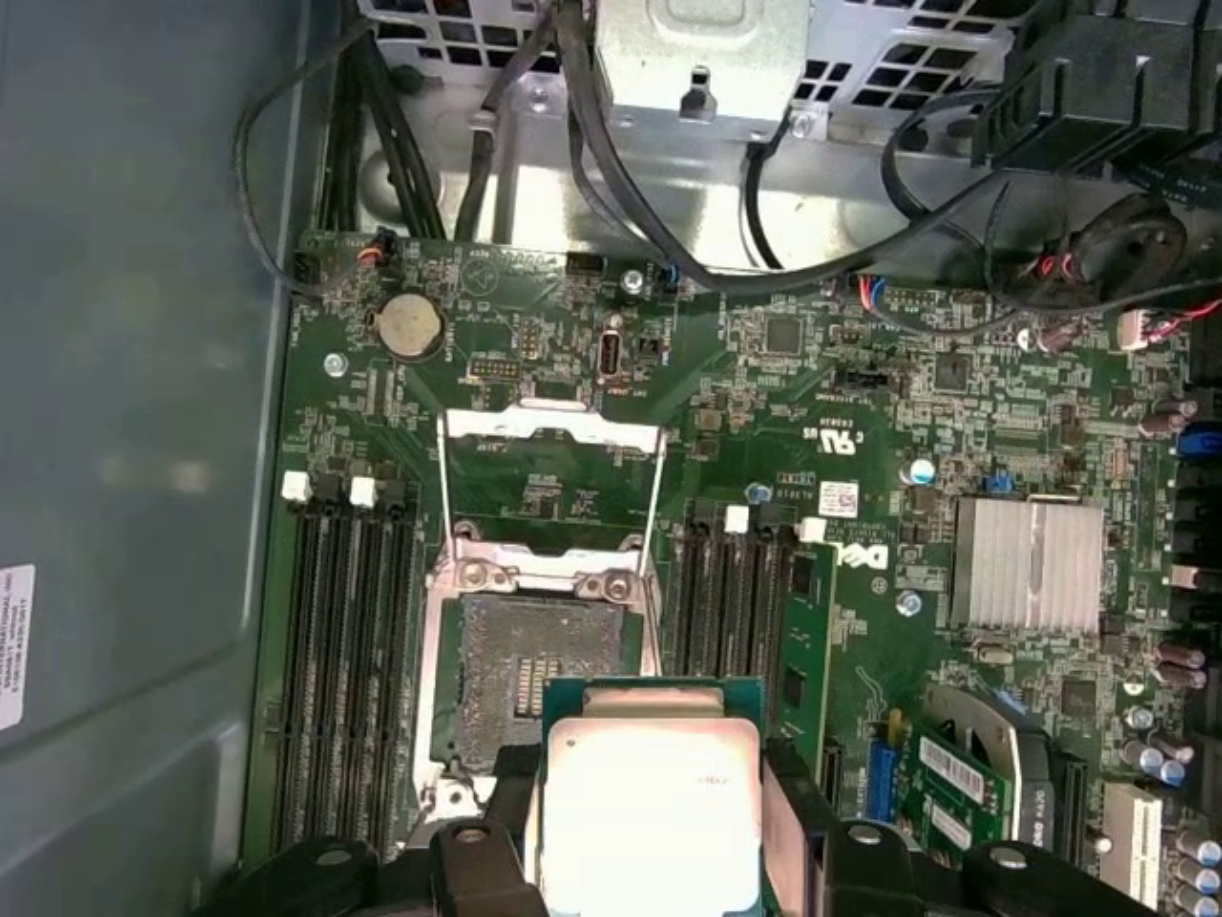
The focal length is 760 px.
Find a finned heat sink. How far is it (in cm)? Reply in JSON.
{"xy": [1032, 562], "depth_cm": 24.3}
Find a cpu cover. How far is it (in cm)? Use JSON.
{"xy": [556, 426], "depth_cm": 24.9}
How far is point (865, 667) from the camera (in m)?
0.250
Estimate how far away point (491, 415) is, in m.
0.247
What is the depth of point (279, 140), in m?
0.230
